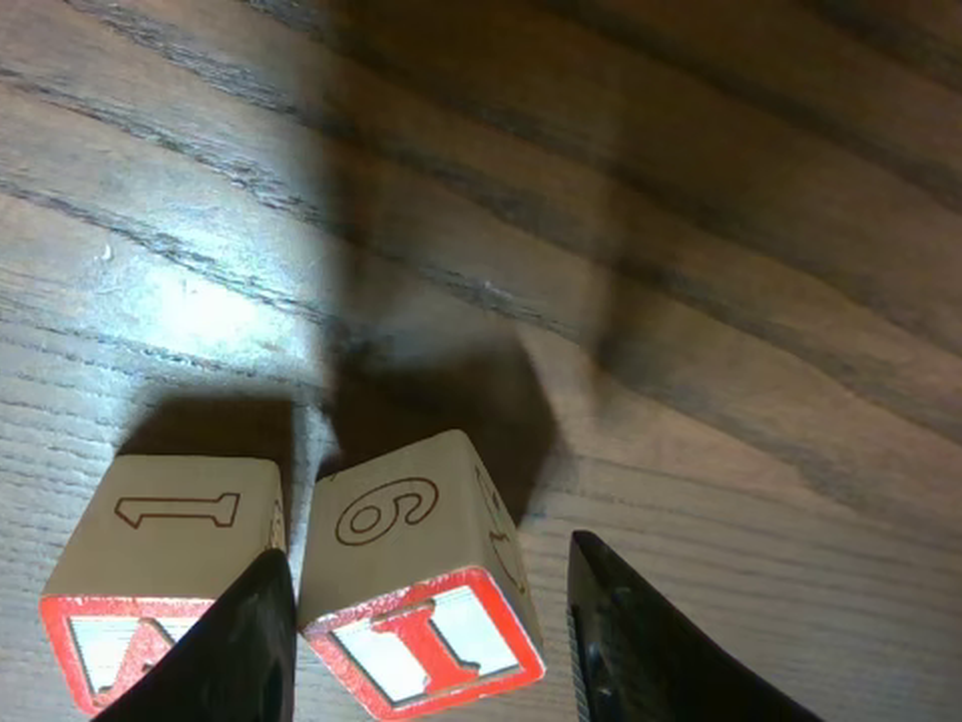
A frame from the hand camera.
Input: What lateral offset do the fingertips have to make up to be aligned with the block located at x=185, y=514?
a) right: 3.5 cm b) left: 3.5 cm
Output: b)
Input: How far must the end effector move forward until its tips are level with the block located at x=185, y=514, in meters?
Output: 0.010 m
